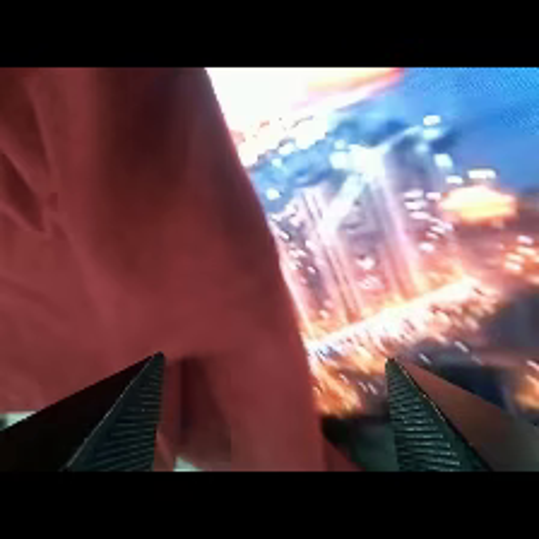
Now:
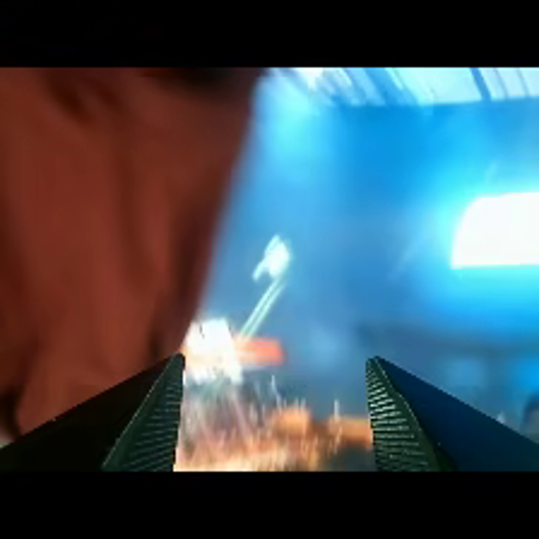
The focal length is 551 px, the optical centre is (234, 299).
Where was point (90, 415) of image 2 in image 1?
on the gripper
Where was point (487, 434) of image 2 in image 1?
on the gripper
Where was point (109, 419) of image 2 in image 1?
on the gripper
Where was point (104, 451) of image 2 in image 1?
on the gripper
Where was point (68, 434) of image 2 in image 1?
on the gripper
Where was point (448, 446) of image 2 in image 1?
on the gripper
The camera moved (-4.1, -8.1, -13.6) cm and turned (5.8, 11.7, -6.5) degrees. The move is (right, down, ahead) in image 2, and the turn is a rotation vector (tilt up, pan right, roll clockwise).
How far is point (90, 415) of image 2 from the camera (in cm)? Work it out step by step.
Match in image 1: it moves with the camera, so can't triangulate
Depth: about 12.7 cm
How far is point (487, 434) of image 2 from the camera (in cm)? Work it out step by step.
Match in image 1: it moves with the camera, so can't triangulate
Depth: about 11.7 cm
